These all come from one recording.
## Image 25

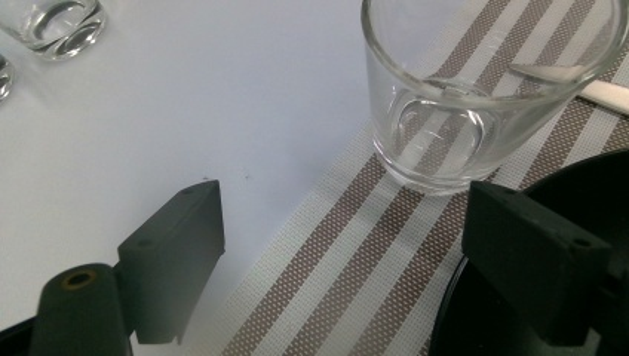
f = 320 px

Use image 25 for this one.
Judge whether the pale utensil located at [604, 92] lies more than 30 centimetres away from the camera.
No.

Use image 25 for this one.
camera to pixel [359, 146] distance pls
Approximately 17.8 centimetres.

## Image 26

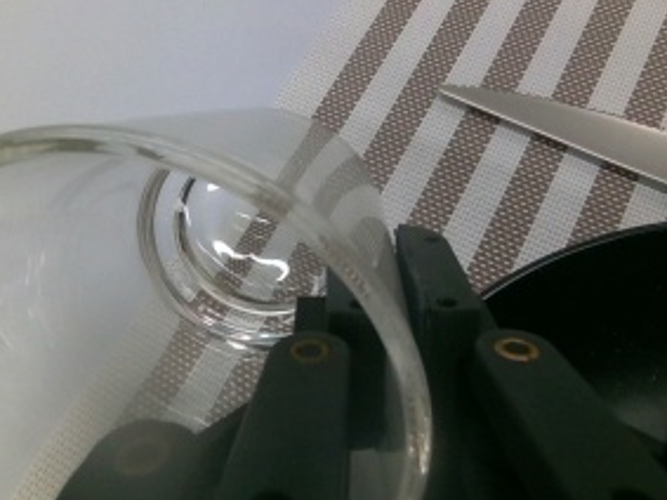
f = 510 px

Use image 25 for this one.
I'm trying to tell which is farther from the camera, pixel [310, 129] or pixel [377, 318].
Pixel [310, 129].

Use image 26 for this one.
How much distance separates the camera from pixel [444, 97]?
Approximately 17.1 centimetres.

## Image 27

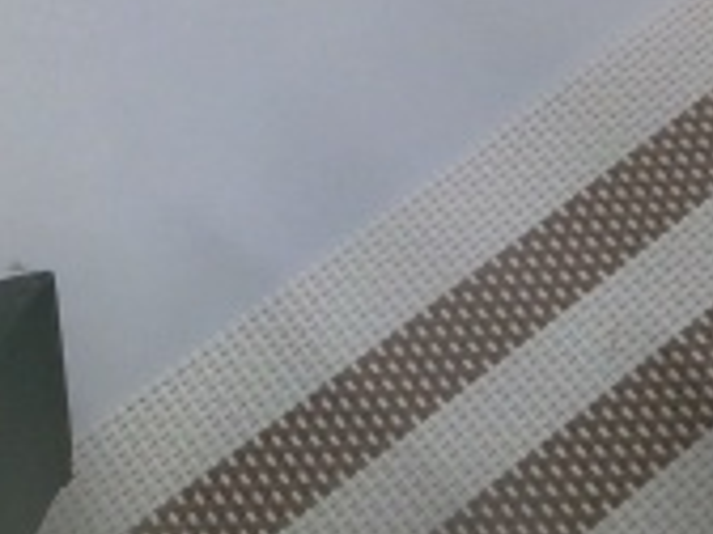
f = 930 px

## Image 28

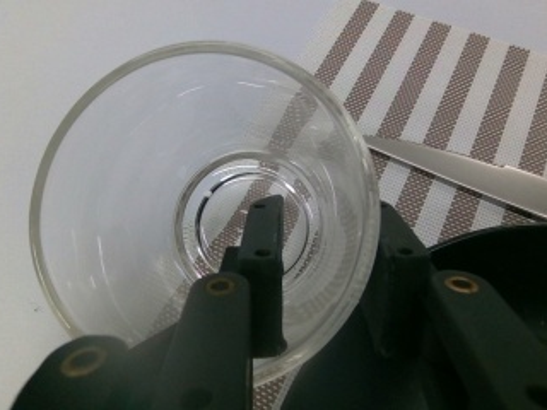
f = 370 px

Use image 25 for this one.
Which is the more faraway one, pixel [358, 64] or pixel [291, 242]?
Pixel [358, 64].

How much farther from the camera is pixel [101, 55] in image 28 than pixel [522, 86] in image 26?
5.2 centimetres.

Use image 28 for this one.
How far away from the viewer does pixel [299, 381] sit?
Approximately 12.3 centimetres.

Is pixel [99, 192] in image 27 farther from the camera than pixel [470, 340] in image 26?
Yes.

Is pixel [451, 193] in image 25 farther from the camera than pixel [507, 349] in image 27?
Yes.

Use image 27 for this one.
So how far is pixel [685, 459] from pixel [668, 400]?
Approximately 0.8 centimetres.

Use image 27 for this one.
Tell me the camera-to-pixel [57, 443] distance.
Approximately 10.1 centimetres.

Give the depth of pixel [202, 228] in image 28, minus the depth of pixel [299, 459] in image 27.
5.0 centimetres.

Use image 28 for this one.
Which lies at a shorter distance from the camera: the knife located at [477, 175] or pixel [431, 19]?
The knife located at [477, 175].

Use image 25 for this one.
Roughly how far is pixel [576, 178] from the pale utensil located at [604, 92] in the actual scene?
Approximately 7.2 centimetres.

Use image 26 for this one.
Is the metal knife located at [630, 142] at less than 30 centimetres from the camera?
Yes.

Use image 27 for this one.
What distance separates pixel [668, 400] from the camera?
Approximately 11.8 centimetres.

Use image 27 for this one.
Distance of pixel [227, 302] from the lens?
Approximately 12.5 centimetres.

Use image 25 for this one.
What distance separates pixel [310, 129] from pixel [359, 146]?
Approximately 3.0 centimetres.

